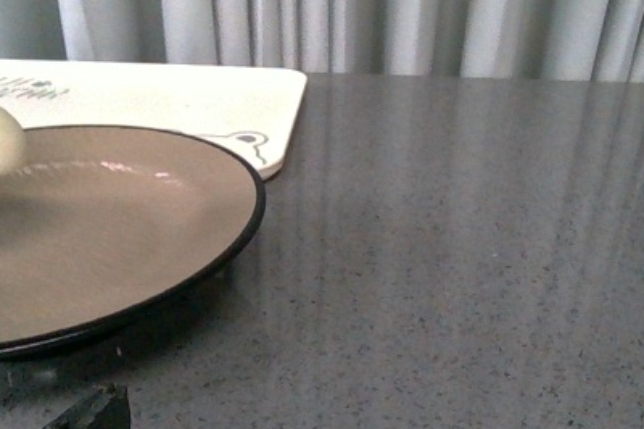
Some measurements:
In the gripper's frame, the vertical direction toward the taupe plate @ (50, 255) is down.
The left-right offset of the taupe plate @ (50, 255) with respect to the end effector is 148 mm left.
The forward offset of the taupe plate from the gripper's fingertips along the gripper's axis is 207 mm.
